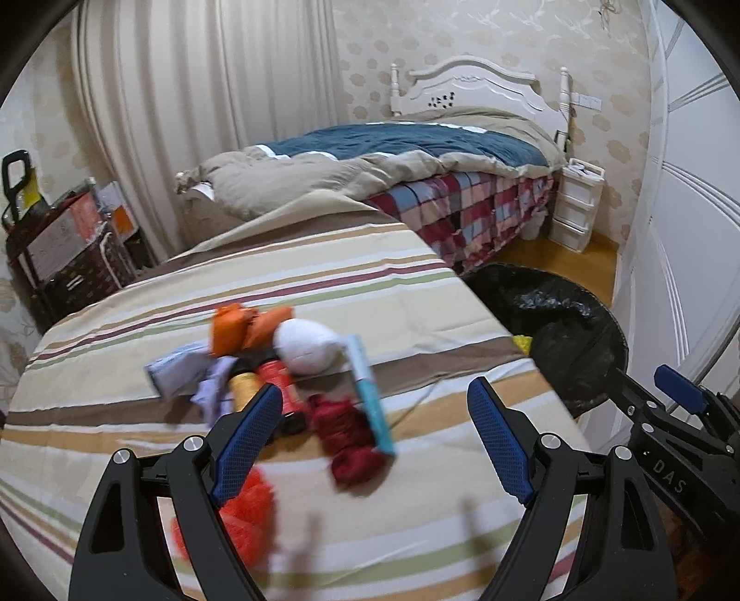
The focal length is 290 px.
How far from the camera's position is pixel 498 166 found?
31.02 inches

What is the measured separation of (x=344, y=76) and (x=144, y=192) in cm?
194.5

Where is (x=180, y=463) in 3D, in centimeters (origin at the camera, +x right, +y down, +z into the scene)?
(-5.4, 4.3, 5.8)

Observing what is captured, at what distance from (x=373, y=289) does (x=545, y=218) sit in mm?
1877

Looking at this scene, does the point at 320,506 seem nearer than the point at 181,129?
Yes

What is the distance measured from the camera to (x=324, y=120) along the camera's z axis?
2.03 meters

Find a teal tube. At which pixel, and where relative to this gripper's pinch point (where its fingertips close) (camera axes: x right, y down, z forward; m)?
[370, 393], offset (0.000, 0.018, 0.045)

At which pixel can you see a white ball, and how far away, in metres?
(308, 347), 0.197 metres

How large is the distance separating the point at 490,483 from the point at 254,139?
89.66 inches

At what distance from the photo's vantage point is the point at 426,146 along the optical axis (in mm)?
690

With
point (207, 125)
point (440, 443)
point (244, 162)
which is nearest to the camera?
point (440, 443)

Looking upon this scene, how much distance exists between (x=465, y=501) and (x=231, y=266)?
372mm

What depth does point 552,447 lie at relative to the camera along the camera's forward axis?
0.211 feet

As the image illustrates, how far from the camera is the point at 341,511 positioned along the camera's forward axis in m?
0.13

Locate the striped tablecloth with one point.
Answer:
(139, 444)

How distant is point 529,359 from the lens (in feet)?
0.66

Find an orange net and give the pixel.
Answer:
[250, 513]

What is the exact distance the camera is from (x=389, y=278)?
0.30 meters

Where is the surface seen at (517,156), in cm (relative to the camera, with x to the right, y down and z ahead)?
(60.3, -63.8, 93.7)

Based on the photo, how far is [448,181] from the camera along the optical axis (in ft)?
2.28

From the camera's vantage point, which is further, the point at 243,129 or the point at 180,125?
the point at 243,129
